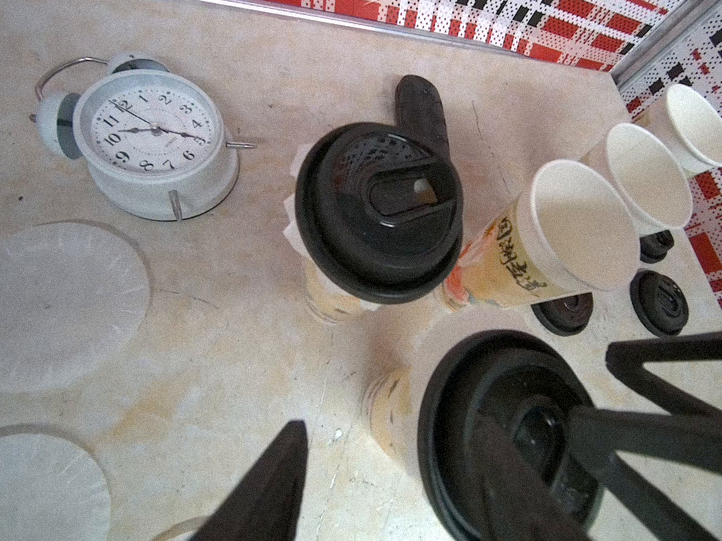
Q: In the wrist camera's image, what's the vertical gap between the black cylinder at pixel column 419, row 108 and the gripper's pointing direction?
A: You need 2.5 in up.
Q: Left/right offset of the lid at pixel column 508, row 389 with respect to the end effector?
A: 1.9 in to the right, roughly.
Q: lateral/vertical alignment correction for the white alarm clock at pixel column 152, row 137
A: The offset is 7.7 in to the left and 2.0 in up.
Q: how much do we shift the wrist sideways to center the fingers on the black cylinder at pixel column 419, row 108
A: It's 1.5 in to the right.
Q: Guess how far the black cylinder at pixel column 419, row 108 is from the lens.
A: About 15.1 in from the camera.
